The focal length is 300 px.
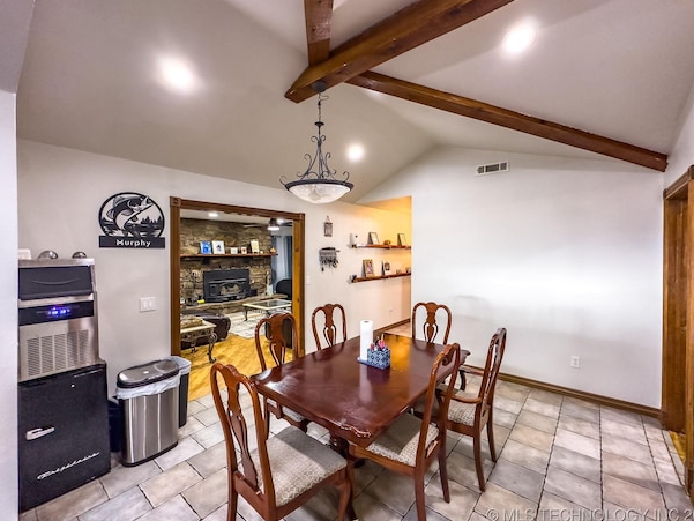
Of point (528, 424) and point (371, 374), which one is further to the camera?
point (528, 424)

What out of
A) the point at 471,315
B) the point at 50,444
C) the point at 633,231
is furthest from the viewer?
the point at 471,315

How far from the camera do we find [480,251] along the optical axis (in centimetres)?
387

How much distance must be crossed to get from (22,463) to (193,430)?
3.48ft

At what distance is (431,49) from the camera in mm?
1865

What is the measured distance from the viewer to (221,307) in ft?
23.8

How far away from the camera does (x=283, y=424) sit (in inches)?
110

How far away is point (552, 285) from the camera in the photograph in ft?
11.0

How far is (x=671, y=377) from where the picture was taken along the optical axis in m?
2.67

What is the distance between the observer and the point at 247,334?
5798 mm

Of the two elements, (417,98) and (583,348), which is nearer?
(417,98)

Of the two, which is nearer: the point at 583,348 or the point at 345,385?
the point at 345,385

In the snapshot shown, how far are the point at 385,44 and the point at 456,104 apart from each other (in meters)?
0.91

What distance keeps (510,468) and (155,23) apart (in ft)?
12.0

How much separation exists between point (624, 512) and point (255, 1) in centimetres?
368

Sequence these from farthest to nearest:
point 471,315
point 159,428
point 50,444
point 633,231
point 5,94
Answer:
point 471,315
point 633,231
point 159,428
point 50,444
point 5,94

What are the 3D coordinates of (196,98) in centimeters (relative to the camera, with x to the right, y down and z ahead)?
(-116, -125, 235)

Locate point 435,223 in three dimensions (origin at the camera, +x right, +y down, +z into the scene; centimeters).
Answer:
(125, -53, 424)

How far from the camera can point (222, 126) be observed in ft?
8.91

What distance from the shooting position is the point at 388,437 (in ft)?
5.90

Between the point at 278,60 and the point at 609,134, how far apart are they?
105 inches

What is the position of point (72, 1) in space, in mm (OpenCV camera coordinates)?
(-1396, -1318, 1551)

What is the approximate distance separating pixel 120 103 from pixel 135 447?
2492 mm
